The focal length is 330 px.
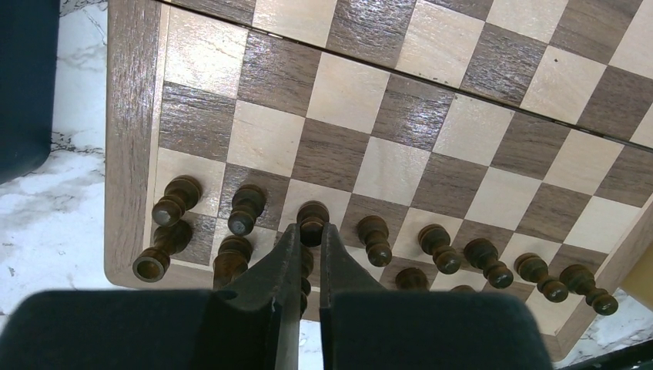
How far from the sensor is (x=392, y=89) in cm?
14.5

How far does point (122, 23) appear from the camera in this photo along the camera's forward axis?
0.130 m

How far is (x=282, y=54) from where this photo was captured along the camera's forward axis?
137mm

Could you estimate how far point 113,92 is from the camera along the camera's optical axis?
14.0cm

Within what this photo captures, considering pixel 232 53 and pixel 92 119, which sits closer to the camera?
pixel 232 53

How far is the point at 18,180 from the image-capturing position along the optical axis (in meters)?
0.179

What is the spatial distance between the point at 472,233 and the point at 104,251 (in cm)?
19.2

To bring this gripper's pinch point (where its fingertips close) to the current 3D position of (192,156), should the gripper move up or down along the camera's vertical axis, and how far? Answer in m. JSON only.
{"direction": "up", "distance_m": 0.034}

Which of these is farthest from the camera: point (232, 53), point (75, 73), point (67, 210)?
point (67, 210)

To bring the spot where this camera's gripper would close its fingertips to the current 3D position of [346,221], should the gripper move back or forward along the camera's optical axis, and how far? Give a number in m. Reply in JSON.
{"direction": "forward", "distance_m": 0.021}

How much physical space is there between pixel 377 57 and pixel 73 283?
0.729ft

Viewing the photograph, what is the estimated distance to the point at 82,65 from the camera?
0.519 ft

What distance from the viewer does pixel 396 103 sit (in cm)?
14.8

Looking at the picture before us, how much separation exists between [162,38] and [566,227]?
0.216 meters

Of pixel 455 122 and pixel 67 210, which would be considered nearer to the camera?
pixel 455 122

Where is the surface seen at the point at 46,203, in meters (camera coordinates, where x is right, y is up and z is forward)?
(-0.158, -0.008, 0.184)

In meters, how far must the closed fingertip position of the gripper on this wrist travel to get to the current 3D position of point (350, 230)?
0.029

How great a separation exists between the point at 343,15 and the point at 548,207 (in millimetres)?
140

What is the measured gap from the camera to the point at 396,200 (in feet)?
0.546

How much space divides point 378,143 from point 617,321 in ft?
0.790

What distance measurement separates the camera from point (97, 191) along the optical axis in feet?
0.601

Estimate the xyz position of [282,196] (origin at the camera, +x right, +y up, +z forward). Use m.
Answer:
(-0.023, -0.004, 0.162)

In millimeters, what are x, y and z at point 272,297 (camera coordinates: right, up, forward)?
(-12, -23, 71)

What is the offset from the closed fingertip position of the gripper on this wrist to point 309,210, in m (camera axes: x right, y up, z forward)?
(-0.002, 0.009, 0.014)

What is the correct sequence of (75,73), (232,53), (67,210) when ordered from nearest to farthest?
(232,53), (75,73), (67,210)

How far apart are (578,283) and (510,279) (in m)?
0.058
